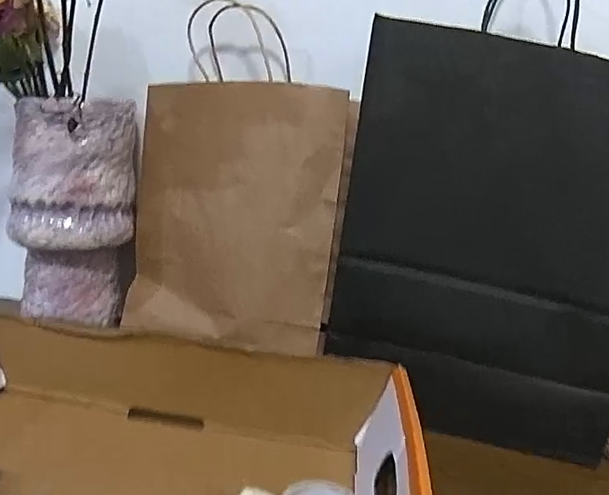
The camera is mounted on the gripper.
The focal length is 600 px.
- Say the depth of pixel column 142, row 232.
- 60.5 centimetres
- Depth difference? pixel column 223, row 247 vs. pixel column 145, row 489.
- 21.5 centimetres
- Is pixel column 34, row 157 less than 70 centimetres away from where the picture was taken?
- yes
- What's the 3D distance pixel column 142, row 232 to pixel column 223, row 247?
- 10.5 centimetres
